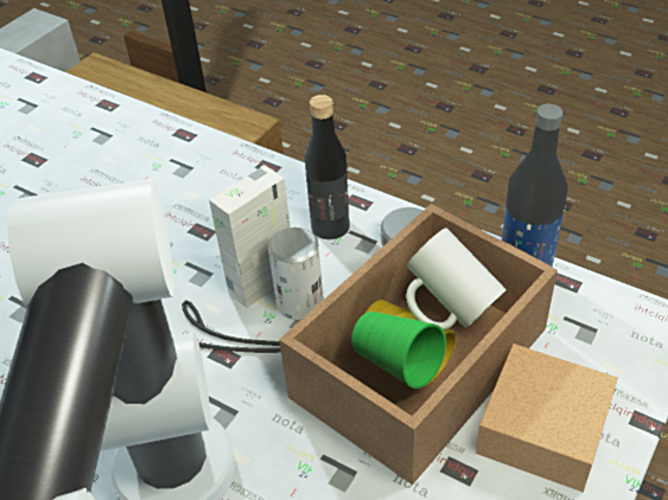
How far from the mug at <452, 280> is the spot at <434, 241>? The direct distance between the spot at <434, 241> and the mug at <452, 280> works out to 2.1 inches.
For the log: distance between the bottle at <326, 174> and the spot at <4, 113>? The segment joining the bottle at <326, 174> and the spot at <4, 113> has a length of 27.0 inches.
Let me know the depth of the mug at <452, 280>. The photo places the mug at <452, 280> at a depth of 40.5 inches.
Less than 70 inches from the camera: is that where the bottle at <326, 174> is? Yes.
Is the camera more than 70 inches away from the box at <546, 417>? No.
